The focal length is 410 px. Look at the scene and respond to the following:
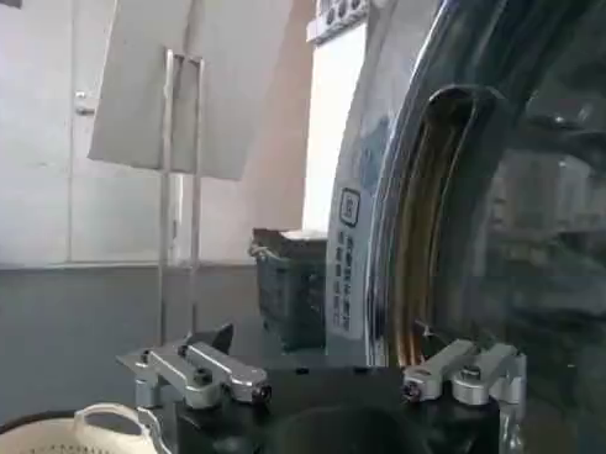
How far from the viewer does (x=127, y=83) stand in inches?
45.28

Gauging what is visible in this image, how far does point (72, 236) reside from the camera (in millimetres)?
2697

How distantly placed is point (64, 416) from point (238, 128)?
987 mm

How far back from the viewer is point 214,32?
1225 mm

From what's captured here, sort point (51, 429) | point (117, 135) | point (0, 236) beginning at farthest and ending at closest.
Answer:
point (0, 236) → point (117, 135) → point (51, 429)

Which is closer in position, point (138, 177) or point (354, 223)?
point (354, 223)

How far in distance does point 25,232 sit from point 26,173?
1.214ft

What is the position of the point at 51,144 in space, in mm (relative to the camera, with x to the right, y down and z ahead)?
(-1592, -518, 2588)

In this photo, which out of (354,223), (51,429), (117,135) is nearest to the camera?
(354,223)

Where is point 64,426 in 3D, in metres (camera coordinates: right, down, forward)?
(-0.370, 0.309, 0.625)

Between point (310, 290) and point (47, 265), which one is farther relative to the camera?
point (47, 265)

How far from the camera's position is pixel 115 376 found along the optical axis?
1.236 metres

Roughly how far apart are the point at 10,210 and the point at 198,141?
6.312 ft

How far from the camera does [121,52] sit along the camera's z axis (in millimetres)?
1116

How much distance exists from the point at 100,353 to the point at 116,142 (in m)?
0.730

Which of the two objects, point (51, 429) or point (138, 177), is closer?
point (51, 429)

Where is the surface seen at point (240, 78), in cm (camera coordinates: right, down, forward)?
(-20.1, -47.5, 131.6)

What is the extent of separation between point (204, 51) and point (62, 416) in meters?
1.019

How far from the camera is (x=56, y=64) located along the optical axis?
2.558 metres

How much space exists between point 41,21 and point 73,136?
69.2cm

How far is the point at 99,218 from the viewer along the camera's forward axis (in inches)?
108.79

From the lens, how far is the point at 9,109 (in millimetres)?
2469

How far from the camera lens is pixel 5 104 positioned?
2458mm
